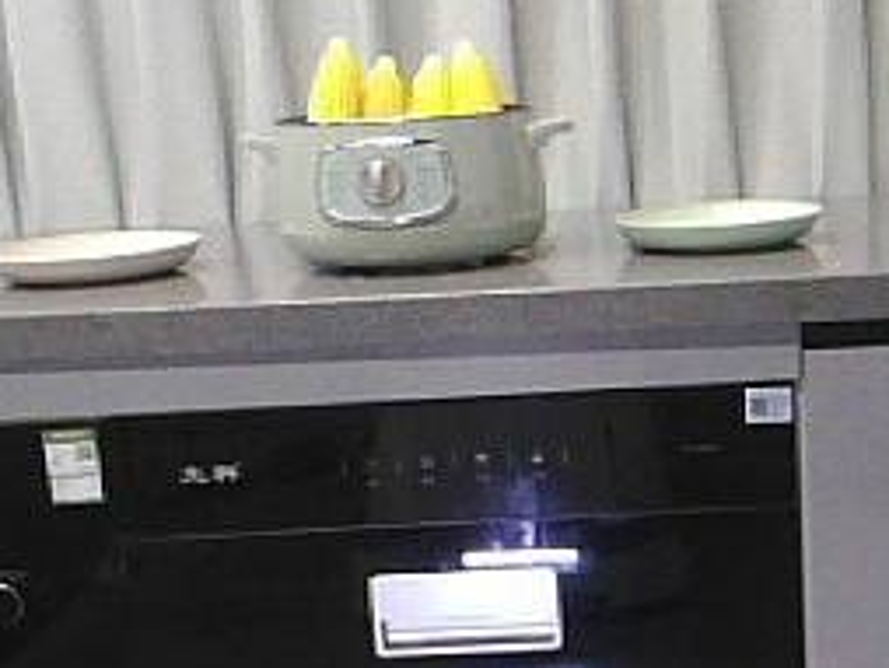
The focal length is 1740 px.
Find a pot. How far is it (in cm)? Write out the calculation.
Position in the image: (425, 187)
Edge pixels: (271, 199), (540, 182)
Size in pixels = √((540 - 271)² + (199 - 182)²) = 270 px
Physical size ≈ 23.7 cm
Distance = focal length × physical size / size in pixels = 1740 × 23.7 / 270 = 152.7 cm
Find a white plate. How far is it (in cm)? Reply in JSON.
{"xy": [82, 257], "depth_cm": 154.0}
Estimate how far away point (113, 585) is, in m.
1.48
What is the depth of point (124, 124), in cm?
201.2
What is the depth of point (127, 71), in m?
1.99
